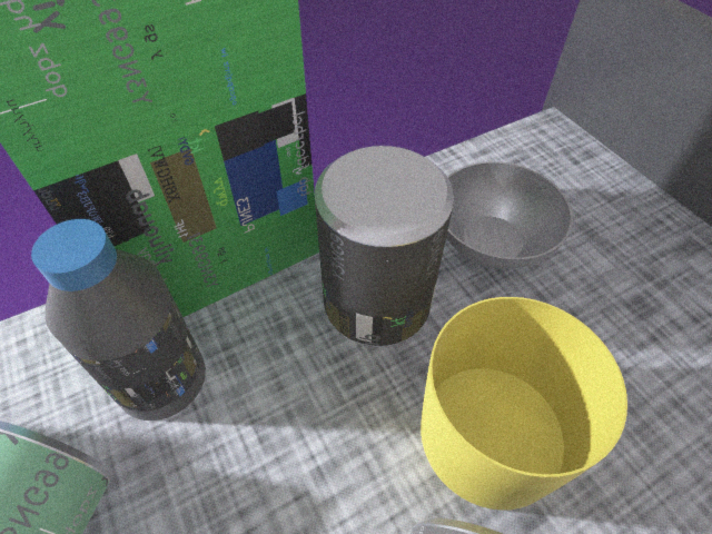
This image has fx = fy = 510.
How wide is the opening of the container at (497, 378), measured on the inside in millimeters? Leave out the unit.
88

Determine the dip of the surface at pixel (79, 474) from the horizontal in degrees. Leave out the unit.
66

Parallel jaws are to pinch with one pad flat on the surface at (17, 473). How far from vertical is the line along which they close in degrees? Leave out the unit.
28

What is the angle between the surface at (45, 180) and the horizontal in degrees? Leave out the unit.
90

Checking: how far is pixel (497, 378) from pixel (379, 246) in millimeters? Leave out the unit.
130

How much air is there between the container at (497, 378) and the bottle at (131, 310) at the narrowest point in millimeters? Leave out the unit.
133

